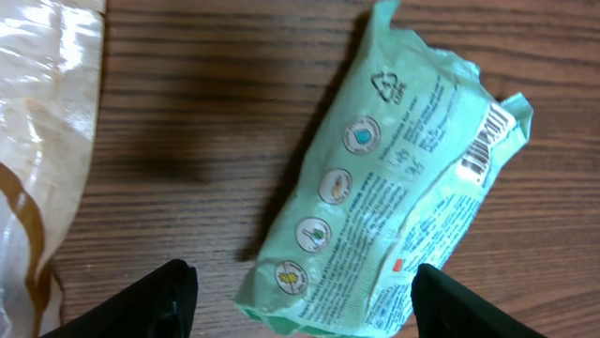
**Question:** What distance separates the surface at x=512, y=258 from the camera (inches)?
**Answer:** 6.4 inches from the camera.

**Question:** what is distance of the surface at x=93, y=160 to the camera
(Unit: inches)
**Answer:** About 4.3 inches from the camera.

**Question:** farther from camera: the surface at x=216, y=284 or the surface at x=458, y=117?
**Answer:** Farther: the surface at x=216, y=284

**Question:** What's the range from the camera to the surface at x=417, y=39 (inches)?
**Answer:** Depth: 4.3 inches.

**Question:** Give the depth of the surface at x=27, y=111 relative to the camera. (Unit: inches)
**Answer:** Somewhere near 3.7 inches.

